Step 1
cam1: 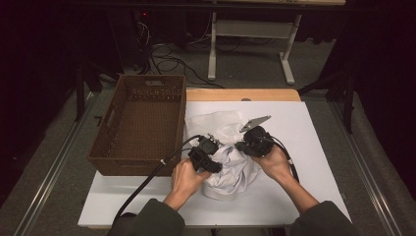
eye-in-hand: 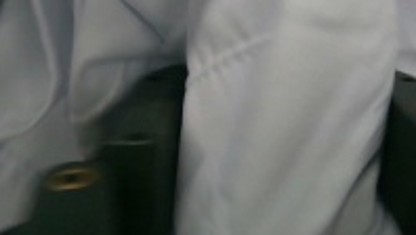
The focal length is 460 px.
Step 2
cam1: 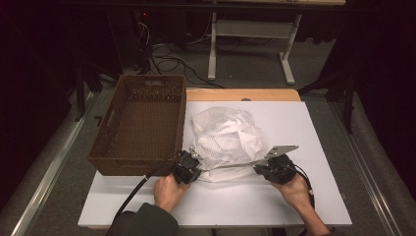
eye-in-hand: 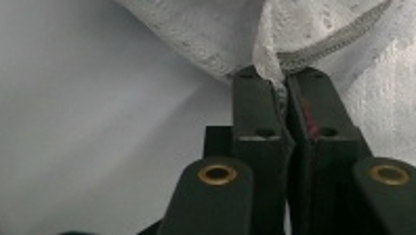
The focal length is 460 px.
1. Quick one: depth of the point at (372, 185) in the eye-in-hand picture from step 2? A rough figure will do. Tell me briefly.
I'd say 6 cm.
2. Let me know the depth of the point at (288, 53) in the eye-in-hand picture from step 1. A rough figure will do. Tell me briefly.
8 cm, roughly.
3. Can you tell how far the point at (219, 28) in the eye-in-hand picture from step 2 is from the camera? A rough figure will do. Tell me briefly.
About 10 cm from the camera.
